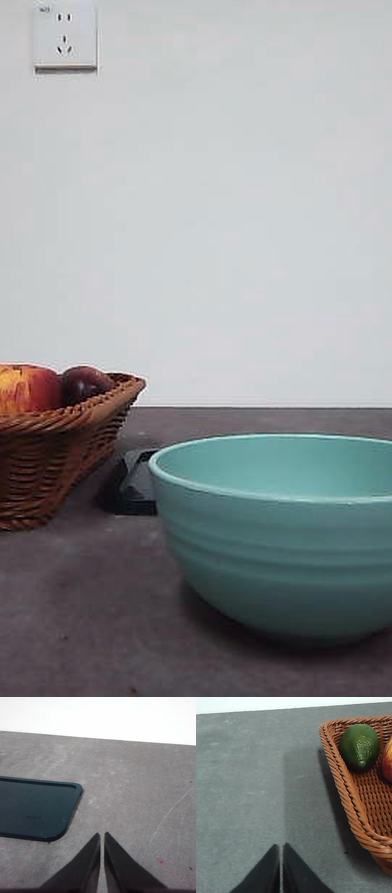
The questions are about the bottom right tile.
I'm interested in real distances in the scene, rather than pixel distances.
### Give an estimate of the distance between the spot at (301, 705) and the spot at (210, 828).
48 centimeters

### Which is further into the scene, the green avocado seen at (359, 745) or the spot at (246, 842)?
The green avocado seen at (359, 745)

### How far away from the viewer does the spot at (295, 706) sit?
69 centimeters

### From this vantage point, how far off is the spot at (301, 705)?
69 centimeters

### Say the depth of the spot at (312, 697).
68 centimeters

